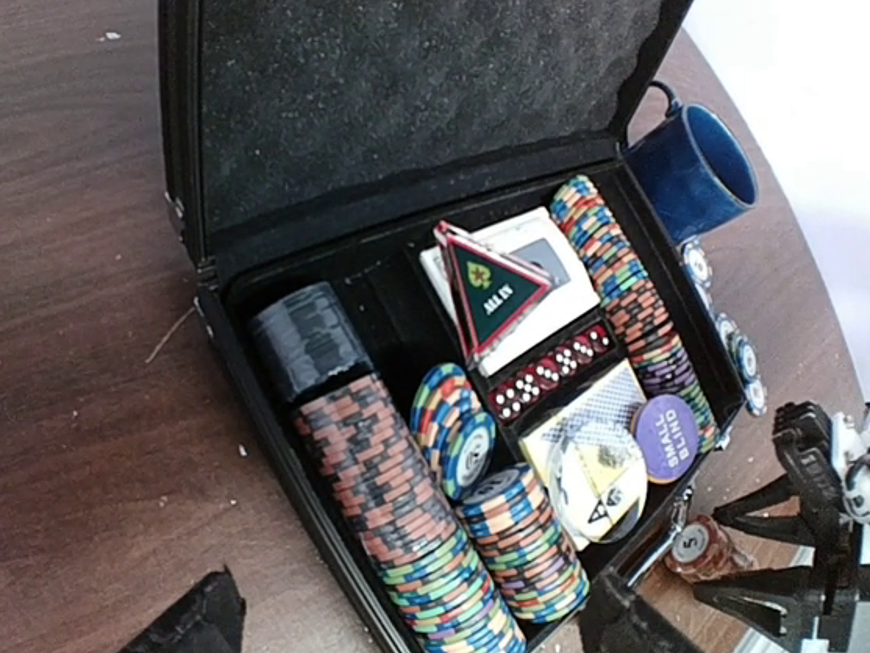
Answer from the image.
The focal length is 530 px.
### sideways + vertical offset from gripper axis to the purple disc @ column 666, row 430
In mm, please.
138 mm to the right; 69 mm down

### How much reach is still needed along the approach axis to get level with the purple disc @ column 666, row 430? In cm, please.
15 cm

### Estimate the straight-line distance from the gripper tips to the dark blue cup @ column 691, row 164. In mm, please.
321 mm

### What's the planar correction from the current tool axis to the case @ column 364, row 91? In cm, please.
2 cm to the left; 9 cm up

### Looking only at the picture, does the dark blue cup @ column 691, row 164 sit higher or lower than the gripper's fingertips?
higher

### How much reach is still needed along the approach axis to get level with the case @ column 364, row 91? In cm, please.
14 cm

